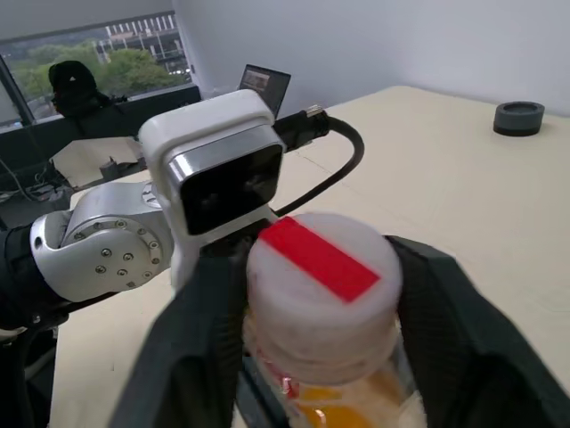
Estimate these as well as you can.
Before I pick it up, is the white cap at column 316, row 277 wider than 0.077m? No
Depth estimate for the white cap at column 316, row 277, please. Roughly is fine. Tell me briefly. Estimated at 0.08m.
